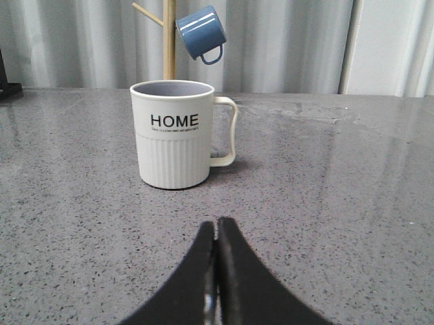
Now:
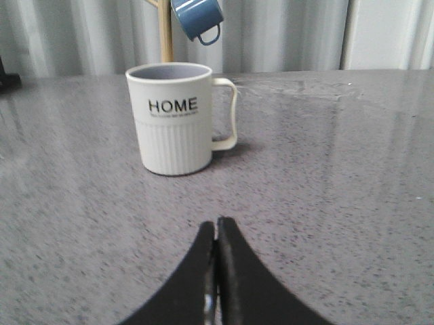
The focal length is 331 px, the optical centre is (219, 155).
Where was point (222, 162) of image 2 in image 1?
[219, 179]
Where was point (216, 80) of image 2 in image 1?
[217, 99]
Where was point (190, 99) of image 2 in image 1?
[191, 116]
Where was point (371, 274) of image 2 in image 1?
[363, 296]
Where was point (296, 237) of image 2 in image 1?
[289, 256]
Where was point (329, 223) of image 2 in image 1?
[323, 243]
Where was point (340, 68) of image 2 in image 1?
[338, 92]
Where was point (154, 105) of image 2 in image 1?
[156, 120]
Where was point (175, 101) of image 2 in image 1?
[177, 117]
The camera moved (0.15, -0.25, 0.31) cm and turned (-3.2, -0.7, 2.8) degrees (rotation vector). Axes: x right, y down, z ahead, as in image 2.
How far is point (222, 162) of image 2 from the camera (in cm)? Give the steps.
In image 1: (219, 179)
Lens distortion: small
Without the rotation = (219, 179) rotated by (3.2, 0.7, -2.8) degrees = (224, 160)
Disparity in x = 224 − 222 = 2 px, too small to triangulate
Depth by eye ≈ 35.1 cm
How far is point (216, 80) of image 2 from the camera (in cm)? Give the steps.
In image 1: (217, 99)
Lens distortion: small
Without the rotation = (217, 99) rotated by (3.2, 0.7, -2.8) degrees = (218, 80)
Disparity in x = 218 − 216 = 2 px, too small to triangulate
Depth by eye ≈ 33.4 cm
